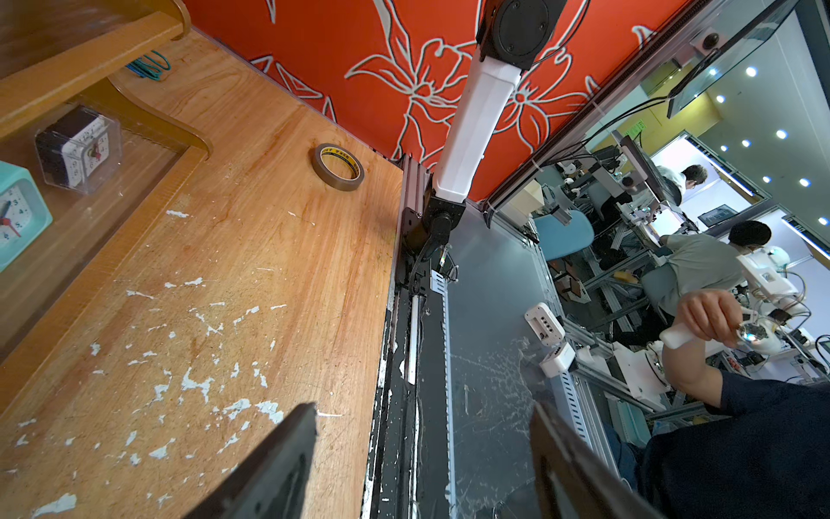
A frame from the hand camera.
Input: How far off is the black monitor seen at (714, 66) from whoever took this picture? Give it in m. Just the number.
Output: 0.485
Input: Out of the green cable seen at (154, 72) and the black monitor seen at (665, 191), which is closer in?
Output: green cable
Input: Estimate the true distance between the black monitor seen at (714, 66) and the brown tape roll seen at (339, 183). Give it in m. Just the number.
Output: 0.665
